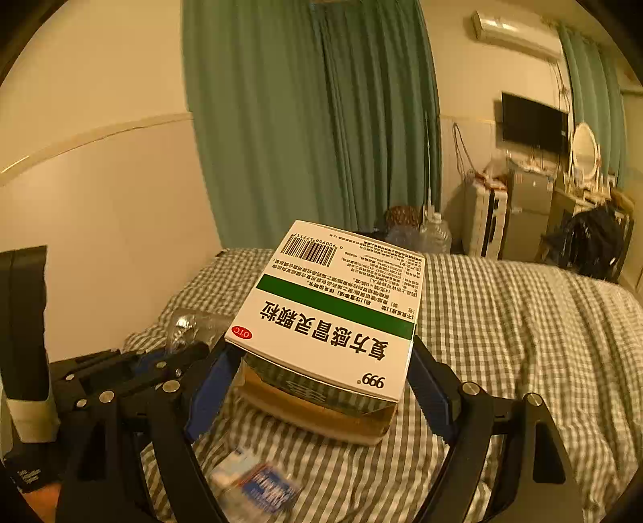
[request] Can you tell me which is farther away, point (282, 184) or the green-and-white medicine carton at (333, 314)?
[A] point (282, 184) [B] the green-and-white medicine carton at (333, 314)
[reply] [A] point (282, 184)
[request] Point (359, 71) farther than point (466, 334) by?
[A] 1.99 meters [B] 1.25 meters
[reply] [B] 1.25 meters
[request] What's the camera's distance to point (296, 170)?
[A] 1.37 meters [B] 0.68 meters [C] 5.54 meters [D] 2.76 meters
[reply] [A] 1.37 meters
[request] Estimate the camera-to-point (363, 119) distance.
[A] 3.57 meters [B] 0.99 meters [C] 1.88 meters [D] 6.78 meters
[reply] [C] 1.88 meters
